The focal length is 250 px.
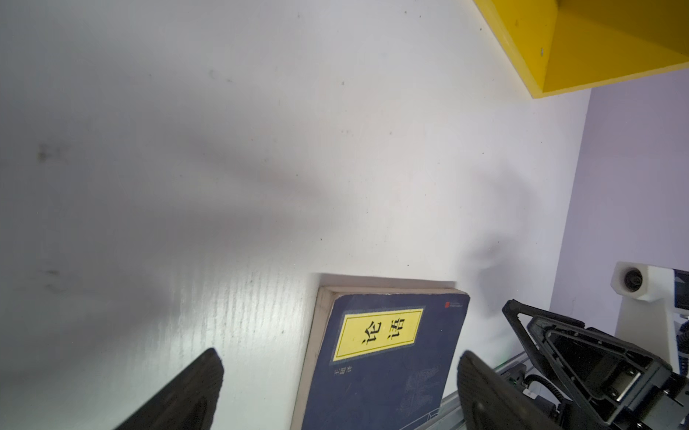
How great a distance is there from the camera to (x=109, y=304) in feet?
0.32

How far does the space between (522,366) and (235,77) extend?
58.1 centimetres

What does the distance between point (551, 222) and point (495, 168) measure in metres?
0.30

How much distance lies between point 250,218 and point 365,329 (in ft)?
0.36

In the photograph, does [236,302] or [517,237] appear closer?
[236,302]

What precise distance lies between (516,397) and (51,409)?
0.528 feet

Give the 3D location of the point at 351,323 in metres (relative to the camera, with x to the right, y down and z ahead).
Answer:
(0.004, 0.068, 0.165)

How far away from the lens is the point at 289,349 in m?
0.15

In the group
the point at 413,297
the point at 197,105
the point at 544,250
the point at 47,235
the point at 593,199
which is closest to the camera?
the point at 47,235

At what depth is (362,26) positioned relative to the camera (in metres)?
0.16

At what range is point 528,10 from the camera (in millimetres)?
284

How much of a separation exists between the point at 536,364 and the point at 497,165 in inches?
8.59

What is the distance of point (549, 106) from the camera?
16.03 inches

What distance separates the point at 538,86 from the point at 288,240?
0.38 m

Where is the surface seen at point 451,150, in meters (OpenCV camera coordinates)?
(0.101, -0.057, 0.239)

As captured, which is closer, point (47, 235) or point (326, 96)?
point (47, 235)

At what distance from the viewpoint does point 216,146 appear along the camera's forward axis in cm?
11.5

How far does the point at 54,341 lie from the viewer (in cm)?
8.7

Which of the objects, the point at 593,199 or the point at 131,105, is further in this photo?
the point at 593,199

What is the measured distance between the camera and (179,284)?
4.36 inches

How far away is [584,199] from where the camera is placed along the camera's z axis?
58.4 cm

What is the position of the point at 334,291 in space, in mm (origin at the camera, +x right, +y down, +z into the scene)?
(-7, 46, 156)

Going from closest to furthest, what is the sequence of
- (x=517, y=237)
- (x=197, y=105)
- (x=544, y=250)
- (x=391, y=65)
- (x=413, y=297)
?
(x=197, y=105) → (x=391, y=65) → (x=413, y=297) → (x=517, y=237) → (x=544, y=250)
